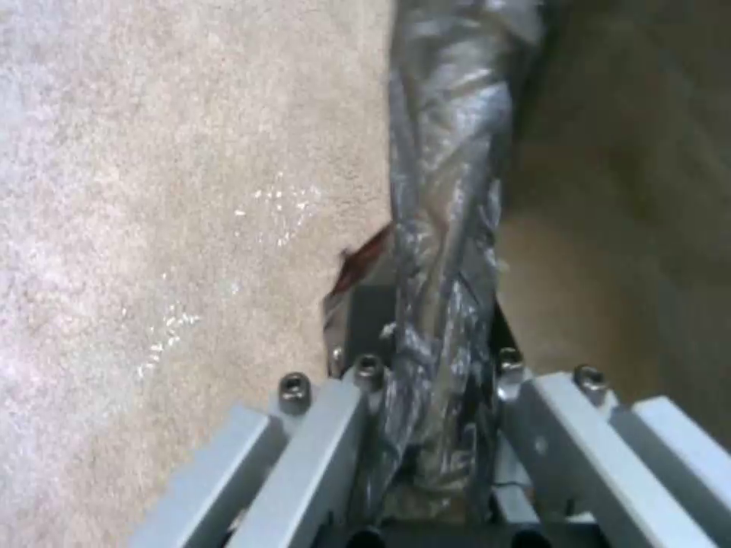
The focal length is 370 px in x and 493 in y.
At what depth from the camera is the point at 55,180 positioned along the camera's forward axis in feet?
0.916

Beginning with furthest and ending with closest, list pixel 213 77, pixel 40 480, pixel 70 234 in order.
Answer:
pixel 213 77 > pixel 70 234 > pixel 40 480

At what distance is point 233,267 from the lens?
29.7 centimetres

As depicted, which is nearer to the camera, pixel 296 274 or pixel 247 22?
pixel 296 274

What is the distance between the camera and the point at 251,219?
31.1 cm

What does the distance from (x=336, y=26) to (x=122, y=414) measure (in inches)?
13.11

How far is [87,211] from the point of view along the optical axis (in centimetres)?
27.9

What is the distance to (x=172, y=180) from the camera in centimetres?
30.2

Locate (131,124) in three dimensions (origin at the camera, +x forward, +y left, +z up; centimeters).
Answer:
(30.6, 19.2, 9.7)

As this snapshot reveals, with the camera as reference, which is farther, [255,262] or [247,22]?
[247,22]

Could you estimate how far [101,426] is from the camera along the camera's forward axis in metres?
0.247

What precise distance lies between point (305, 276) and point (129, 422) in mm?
146

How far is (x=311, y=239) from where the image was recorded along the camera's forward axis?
321mm

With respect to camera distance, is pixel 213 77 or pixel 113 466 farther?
pixel 213 77

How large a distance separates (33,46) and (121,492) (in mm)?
277

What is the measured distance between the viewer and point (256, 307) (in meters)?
0.293

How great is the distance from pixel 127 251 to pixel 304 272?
0.133 metres

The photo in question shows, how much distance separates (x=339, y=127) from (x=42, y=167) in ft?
0.781

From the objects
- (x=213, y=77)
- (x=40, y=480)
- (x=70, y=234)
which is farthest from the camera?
(x=213, y=77)

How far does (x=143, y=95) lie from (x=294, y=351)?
0.688 ft

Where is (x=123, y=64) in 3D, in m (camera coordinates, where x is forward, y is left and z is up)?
(0.318, 0.207, 0.140)

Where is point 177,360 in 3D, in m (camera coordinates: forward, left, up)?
(0.269, 0.135, -0.043)

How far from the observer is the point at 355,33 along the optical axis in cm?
39.6
